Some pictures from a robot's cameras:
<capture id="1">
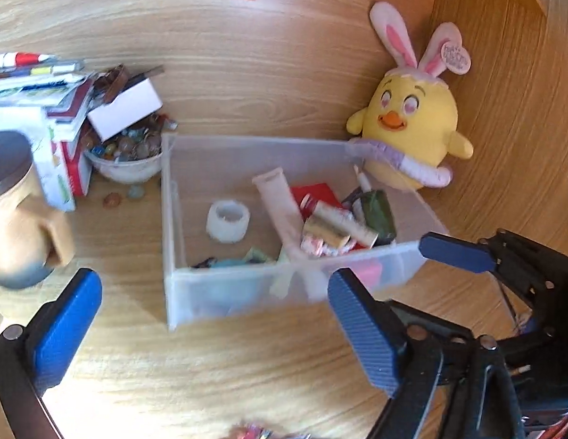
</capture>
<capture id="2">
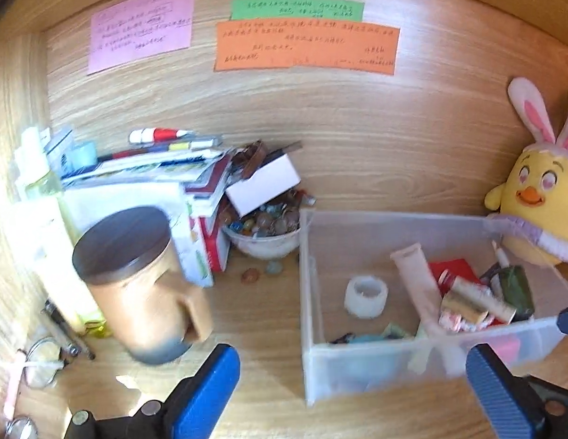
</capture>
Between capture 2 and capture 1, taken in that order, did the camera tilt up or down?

down

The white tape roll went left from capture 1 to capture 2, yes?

no

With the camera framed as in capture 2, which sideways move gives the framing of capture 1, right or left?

right

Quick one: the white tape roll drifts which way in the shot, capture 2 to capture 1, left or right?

left

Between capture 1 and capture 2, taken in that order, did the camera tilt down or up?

up

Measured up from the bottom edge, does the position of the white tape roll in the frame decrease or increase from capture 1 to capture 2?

decrease

